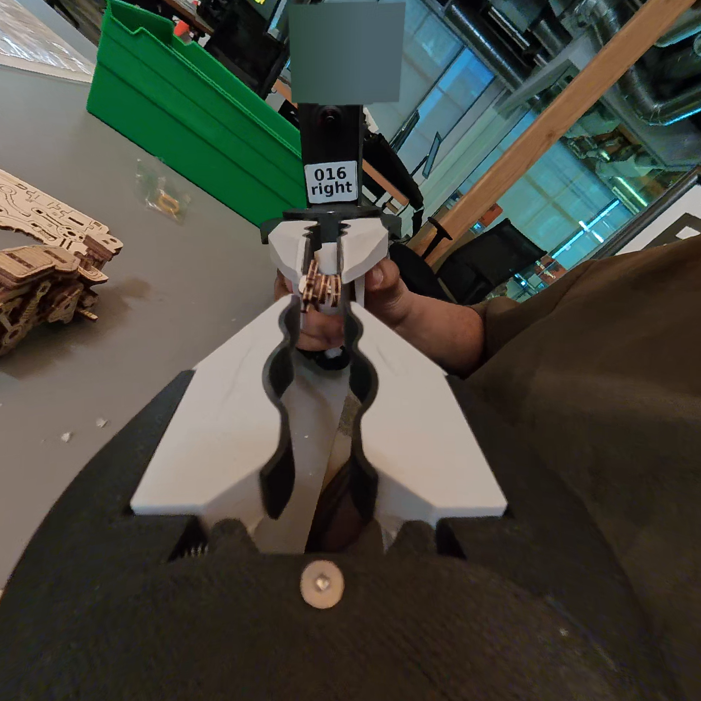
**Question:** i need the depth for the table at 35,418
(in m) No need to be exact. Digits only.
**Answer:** 0.15

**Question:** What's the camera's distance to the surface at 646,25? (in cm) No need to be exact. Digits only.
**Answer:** 207

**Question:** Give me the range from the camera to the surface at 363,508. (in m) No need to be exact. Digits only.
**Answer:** 0.23

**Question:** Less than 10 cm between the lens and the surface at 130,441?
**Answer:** yes

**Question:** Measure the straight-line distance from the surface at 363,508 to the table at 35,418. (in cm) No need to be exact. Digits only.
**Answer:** 18

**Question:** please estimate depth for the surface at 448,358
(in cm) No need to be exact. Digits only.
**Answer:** 40

